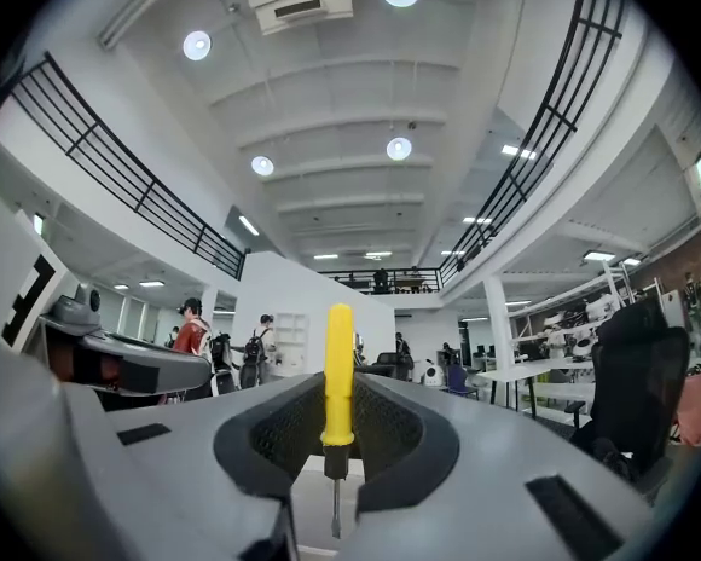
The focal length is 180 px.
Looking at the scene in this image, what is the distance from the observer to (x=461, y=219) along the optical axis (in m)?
5.88

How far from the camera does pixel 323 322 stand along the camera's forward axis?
3.61 m

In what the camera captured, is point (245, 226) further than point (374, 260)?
No

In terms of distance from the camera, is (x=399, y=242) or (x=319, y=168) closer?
(x=319, y=168)

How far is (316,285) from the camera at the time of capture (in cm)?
391.4

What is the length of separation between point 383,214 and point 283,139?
3867 millimetres

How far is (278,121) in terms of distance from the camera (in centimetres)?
330.5

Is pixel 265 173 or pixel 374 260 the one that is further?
pixel 374 260

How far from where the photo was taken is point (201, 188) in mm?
3068

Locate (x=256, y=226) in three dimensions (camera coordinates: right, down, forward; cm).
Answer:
(-289.8, -169.6, 518.5)

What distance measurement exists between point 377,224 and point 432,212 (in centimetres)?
205.8

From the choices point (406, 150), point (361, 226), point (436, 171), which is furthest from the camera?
point (361, 226)

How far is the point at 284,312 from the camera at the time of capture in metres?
3.71

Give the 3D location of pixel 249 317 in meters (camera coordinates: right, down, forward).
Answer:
(-2.284, 0.827, 3.750)

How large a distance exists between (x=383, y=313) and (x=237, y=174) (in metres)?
5.03

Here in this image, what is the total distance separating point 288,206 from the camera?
5.85 metres

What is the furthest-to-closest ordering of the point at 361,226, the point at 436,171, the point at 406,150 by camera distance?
the point at 361,226
the point at 436,171
the point at 406,150

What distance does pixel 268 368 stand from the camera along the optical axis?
3.23 meters

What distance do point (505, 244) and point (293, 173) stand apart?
5284 mm

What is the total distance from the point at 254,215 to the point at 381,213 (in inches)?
161.29

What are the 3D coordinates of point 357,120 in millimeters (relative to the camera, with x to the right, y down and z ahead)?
(177, -3575, 3345)

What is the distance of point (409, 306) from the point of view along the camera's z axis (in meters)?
4.79

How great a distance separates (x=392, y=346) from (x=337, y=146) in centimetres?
488.5
